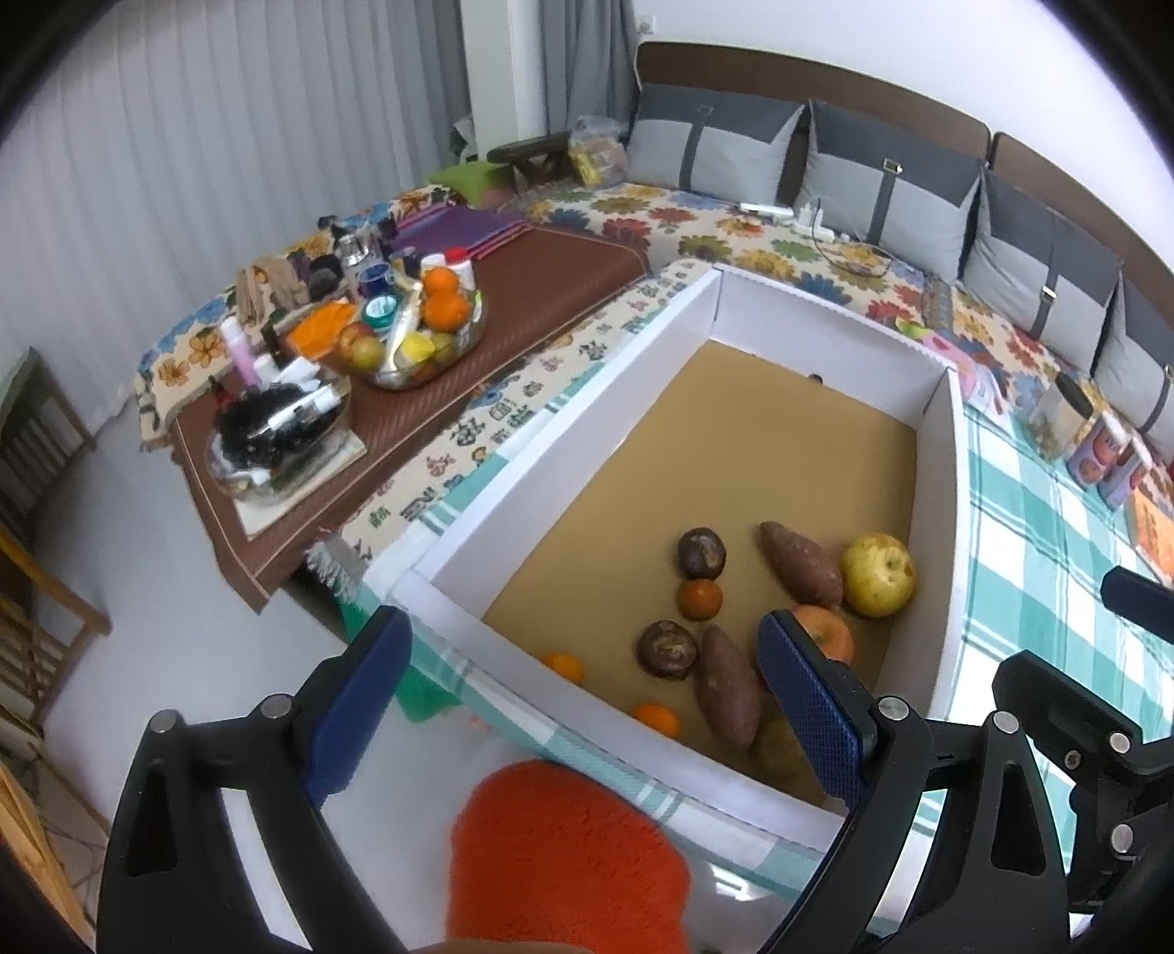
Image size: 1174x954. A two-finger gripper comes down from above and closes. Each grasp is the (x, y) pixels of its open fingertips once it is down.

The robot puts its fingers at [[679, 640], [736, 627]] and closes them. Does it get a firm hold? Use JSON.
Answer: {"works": false, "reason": "misses"}

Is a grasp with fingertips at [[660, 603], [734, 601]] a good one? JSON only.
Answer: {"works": true}

